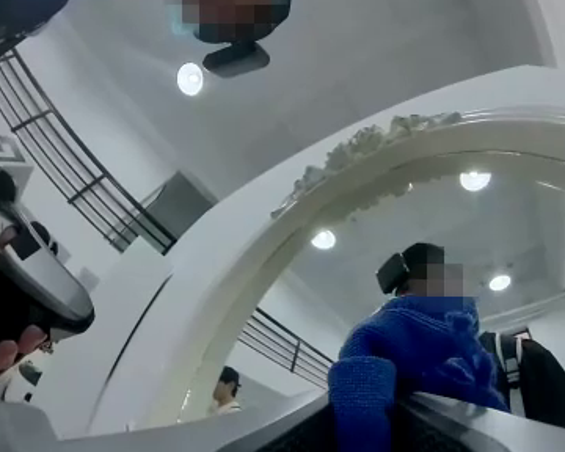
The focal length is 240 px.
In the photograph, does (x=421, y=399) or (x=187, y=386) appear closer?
(x=421, y=399)

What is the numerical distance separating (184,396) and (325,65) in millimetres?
4075

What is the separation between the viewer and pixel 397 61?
114.78 inches

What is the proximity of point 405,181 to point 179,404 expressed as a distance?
0.410 metres

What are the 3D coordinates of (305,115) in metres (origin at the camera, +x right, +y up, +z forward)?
(0.305, 1.872, 4.006)

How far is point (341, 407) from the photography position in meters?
0.072

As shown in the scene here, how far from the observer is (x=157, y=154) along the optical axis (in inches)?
182.68

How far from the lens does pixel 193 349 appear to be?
0.983ft

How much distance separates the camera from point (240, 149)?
469.1 centimetres

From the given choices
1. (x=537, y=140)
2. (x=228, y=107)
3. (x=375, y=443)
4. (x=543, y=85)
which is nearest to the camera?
(x=375, y=443)

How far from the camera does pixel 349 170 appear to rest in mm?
338

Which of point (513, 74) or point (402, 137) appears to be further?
point (513, 74)

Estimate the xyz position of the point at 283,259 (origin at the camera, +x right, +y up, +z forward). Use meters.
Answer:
(0.000, -0.053, 0.384)

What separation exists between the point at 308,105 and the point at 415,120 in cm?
404.4

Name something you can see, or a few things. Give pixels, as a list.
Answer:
- oval vanity mirror (521,225)

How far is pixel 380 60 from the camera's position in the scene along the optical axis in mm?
2995

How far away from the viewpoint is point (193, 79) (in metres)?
3.906

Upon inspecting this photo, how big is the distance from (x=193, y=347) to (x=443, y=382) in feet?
1.027
